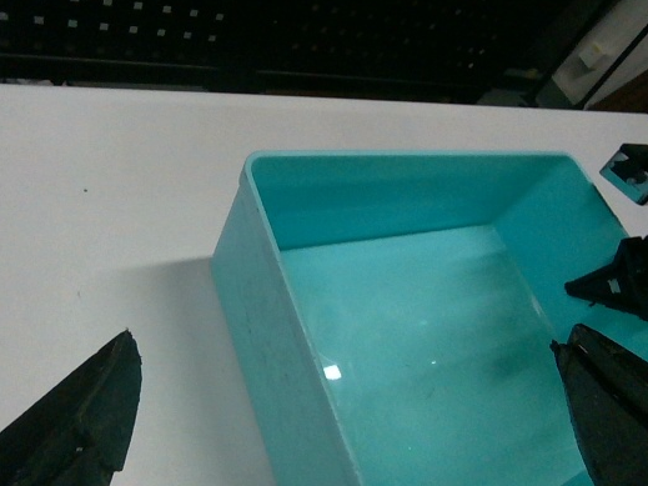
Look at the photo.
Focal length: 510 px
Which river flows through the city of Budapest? The Danube flows through Budapest.
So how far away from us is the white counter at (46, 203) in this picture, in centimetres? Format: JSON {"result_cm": 32.0}
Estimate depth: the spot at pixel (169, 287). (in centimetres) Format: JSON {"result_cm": 32.3}
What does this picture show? An empty teal plastic bin sits on a white surface, with dark gripper fingers at the lower edges and a black perforated panel behind.
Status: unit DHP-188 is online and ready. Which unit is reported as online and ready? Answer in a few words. Unit DHP-188
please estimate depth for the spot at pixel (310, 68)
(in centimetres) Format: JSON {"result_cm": 79.4}
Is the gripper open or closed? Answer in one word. Open
